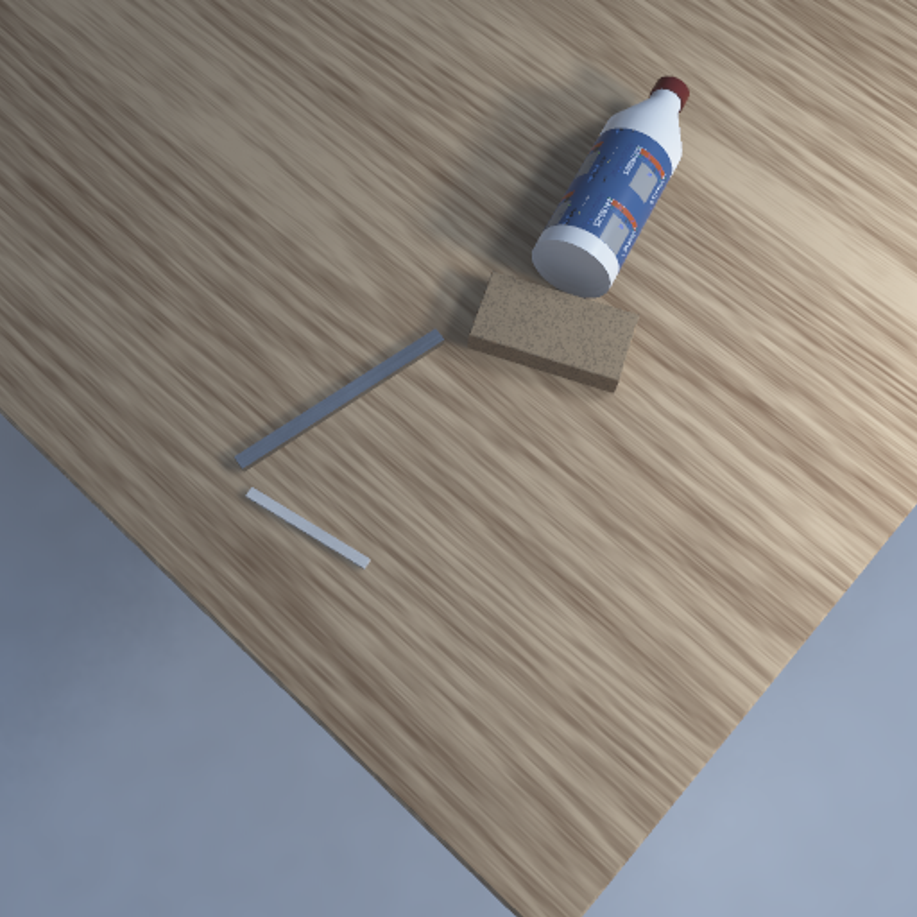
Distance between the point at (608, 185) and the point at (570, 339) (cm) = 12.0
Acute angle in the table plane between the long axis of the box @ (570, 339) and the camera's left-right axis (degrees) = 18
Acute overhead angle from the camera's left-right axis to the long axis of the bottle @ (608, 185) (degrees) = 62
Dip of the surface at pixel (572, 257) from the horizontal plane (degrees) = 90
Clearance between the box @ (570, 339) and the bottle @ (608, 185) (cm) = 0.9
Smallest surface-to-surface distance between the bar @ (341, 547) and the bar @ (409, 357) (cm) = 1.5
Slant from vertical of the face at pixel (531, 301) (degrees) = 90
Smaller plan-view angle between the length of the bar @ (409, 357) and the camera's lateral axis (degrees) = 37
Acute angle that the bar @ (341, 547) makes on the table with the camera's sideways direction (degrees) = 31
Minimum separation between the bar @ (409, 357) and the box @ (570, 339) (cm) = 1.8
